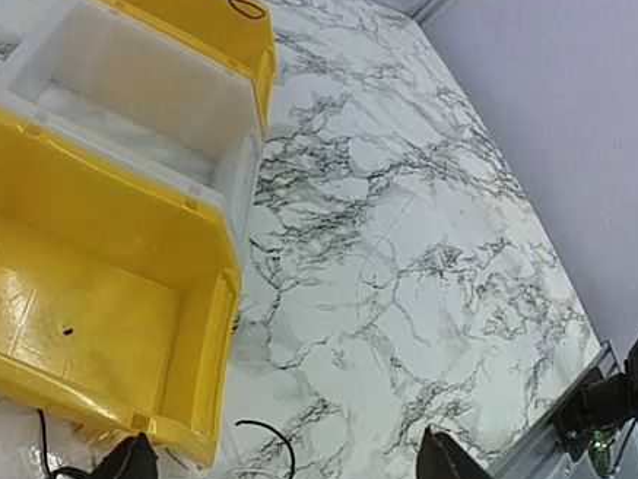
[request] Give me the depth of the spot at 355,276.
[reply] 41.6cm
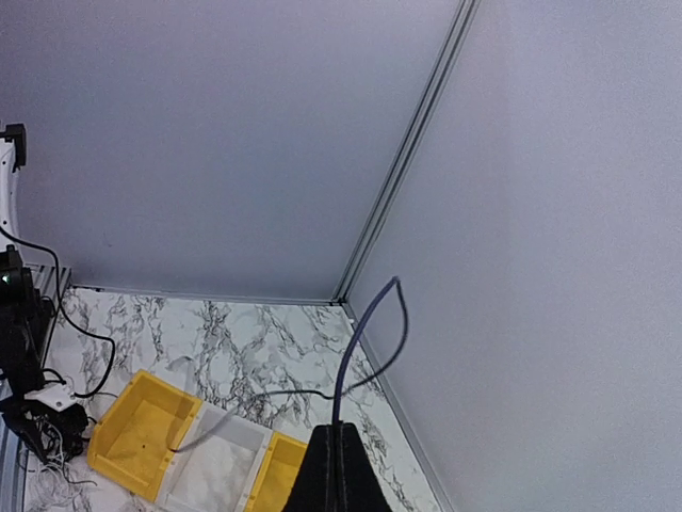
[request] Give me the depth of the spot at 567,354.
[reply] 44.5cm
